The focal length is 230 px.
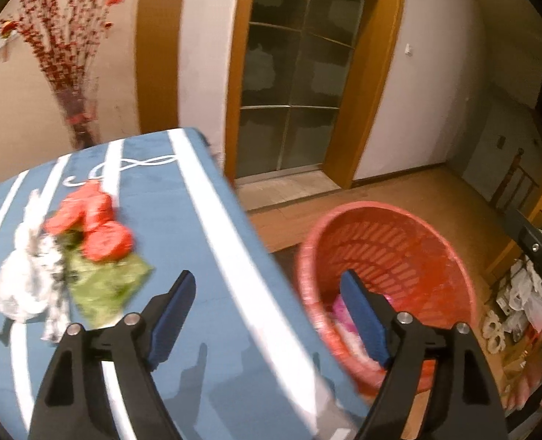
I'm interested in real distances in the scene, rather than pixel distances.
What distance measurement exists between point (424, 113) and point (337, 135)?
3.336 feet

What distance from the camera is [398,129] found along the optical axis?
1556 mm

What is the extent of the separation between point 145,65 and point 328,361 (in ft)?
2.956

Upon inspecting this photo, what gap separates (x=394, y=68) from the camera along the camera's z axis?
3.572 ft

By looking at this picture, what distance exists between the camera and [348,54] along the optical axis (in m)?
1.179

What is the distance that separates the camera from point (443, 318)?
0.826 ft

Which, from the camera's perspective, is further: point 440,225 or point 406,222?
point 440,225

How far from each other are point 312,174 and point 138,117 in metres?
1.398

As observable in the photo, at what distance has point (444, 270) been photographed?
0.920 feet

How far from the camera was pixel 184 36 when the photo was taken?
1.803 feet

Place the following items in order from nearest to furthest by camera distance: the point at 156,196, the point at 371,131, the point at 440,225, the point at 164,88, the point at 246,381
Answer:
the point at 246,381 → the point at 156,196 → the point at 164,88 → the point at 371,131 → the point at 440,225

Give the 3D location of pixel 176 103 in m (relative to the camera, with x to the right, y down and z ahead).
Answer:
(-0.355, -0.437, 0.714)

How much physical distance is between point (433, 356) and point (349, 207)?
27.1cm

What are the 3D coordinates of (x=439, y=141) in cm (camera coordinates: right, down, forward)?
(216.9, -99.1, 215.9)

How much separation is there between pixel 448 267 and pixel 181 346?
379 mm

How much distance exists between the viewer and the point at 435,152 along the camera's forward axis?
2.273m

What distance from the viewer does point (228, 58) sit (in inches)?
27.23

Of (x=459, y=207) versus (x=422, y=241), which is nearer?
(x=422, y=241)

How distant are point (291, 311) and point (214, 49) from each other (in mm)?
878

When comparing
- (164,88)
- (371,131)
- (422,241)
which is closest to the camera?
(422,241)

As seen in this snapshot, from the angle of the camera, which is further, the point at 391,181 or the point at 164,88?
the point at 391,181

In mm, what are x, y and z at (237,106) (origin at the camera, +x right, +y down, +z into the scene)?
(-138, -477, 850)

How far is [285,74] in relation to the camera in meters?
1.132
